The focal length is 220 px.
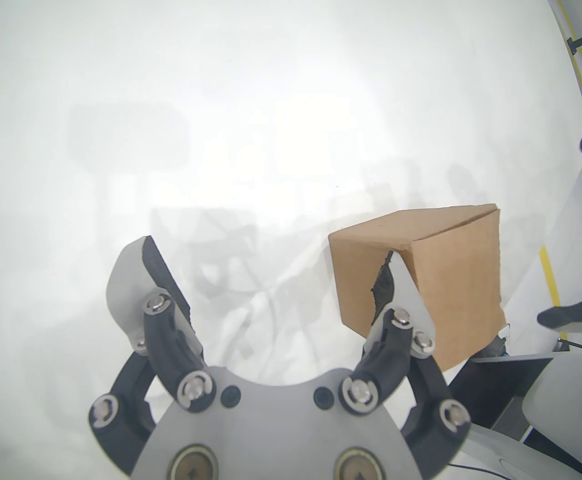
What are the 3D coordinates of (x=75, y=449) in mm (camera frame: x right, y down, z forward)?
(-144, 146, 132)

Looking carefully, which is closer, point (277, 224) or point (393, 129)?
point (277, 224)

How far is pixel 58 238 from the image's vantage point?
0.125 m

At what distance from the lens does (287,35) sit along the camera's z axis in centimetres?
15.9

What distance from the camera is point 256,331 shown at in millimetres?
168

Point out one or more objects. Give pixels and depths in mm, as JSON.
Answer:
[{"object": "carton", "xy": [446, 272], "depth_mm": 104}]

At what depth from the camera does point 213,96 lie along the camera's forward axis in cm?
14.7

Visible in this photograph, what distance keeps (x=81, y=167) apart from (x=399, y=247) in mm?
190

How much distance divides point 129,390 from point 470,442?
0.685 metres

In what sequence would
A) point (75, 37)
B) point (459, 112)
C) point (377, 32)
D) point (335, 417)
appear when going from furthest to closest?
point (459, 112) > point (377, 32) > point (75, 37) > point (335, 417)

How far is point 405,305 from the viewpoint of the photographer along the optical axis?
87 mm

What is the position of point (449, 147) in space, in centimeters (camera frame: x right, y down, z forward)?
(18.1, -10.2, 22.0)

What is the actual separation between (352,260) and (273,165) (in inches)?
3.59

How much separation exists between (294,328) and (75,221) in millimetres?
170

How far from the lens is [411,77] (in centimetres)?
19.9

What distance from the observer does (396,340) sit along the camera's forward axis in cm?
7.1

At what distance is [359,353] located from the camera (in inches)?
7.98

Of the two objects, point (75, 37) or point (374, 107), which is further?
point (374, 107)
